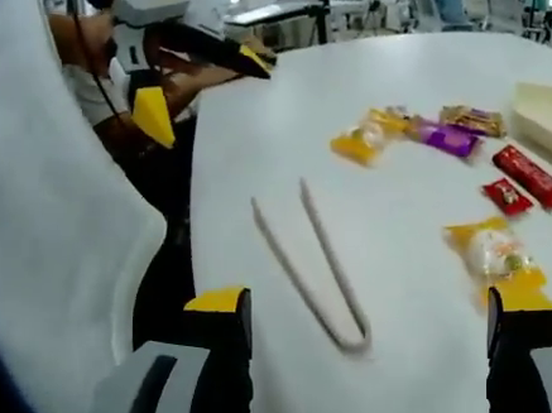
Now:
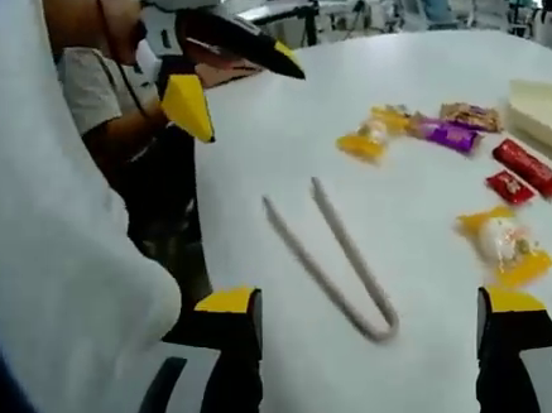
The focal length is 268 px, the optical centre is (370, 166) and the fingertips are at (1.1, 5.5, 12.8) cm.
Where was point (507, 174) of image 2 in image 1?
[505, 183]
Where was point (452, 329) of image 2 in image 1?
[430, 345]
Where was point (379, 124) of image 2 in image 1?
[375, 126]
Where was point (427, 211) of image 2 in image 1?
[416, 219]
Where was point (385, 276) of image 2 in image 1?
[364, 286]
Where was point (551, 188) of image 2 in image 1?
out of view
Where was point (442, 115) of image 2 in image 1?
[442, 118]
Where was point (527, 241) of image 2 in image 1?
[520, 257]
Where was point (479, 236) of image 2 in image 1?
[467, 250]
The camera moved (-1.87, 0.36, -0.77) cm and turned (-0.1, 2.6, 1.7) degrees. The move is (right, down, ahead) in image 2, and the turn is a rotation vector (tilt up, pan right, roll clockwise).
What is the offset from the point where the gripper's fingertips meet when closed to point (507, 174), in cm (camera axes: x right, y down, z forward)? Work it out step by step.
In image 1: (505, 183)
Lens distortion: significant, but it mostly cancels in the depth
Corrected for the turn = (505, 183) rotated by (0.1, -2.6, -1.7) degrees = (490, 178)
Disparity in x = 490 - 507 = -17 px
Pixels from centre = 490 - 370 = 120 px
Depth = (focal length * move right - pixels from centre * move ahead) / disparity = (268 * (-1.87) - 120 * (-0.77)) / (-17) = (-501.16 - (-92.4)) / (-17) = -408.76 / (-17) = 24.0 cm
Right of the camera: about 13.5 cm
Down from the camera: about 0.9 cm
From the fingertips = (right, down, depth) - fingertips = (13.5, 0.9, 24.0) - (1.1, 5.5, 12.8) = (12.4, -4.6, 11.2) cm
If I closed now, would that point be between the fingertips? no
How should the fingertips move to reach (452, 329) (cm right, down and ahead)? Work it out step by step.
In image 1: (430, 345)
Lens distortion: too large to triangulate
Depth by eye: about 13.7 cm
Right of the camera: about 5.1 cm
Down from the camera: about 10.0 cm
From the fingertips = (right, down, depth) - fingertips = (5.1, 10.0, 13.7) - (1.1, 5.5, 12.8) = (4.0, 4.5, 0.9) cm
If I closed now, would that point be between the fingertips? no
